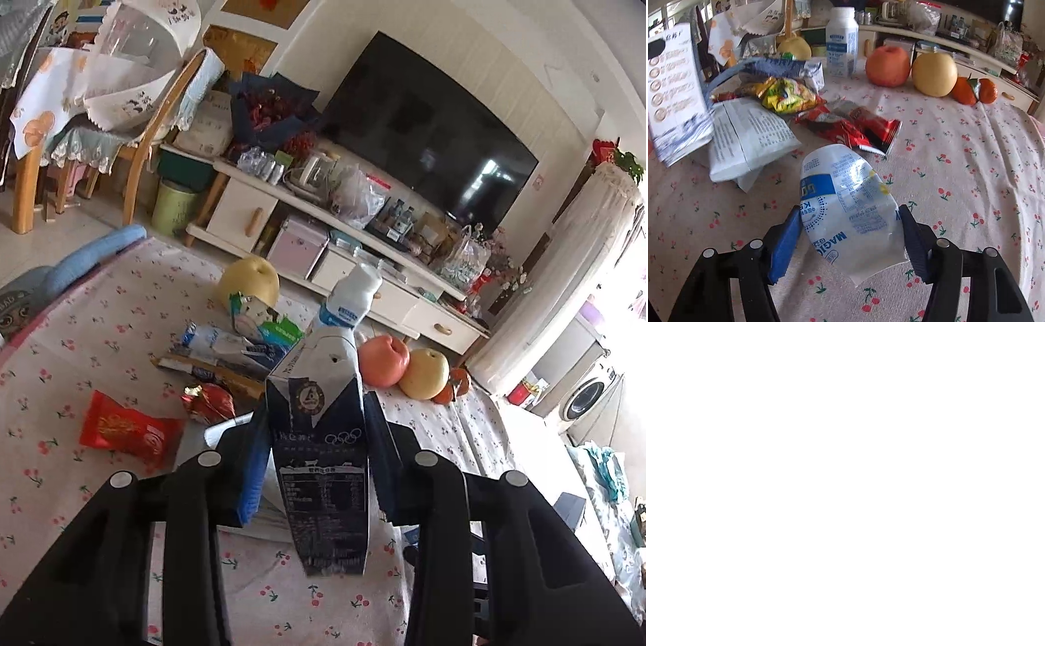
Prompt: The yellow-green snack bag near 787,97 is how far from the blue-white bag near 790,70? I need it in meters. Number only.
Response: 0.061

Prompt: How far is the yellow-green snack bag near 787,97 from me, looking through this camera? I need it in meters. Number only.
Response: 0.182

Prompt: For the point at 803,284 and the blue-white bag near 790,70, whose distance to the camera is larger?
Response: blue-white bag near 790,70

